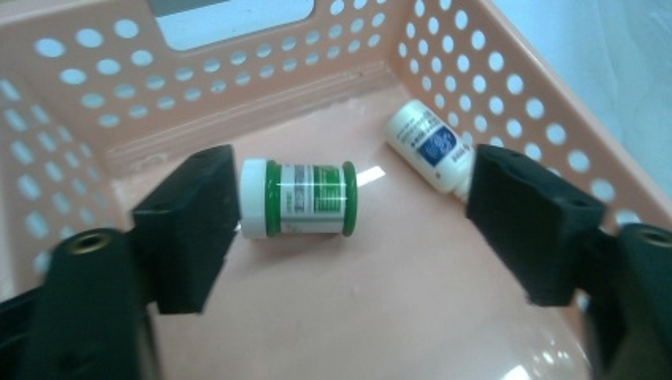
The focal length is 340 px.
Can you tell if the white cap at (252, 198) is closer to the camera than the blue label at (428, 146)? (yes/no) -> Yes
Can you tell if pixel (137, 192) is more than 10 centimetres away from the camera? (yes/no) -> Yes
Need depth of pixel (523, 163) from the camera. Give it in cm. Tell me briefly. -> About 8.9 centimetres from the camera.
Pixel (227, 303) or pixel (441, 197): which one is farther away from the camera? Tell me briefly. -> Looks like pixel (441, 197).
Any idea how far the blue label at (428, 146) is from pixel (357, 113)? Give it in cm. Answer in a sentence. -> They're about 5.9 centimetres apart.
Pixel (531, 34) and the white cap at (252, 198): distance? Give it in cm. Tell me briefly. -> Close to 26.3 centimetres.
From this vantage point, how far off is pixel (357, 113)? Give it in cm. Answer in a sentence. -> I'd say 22.7 centimetres.
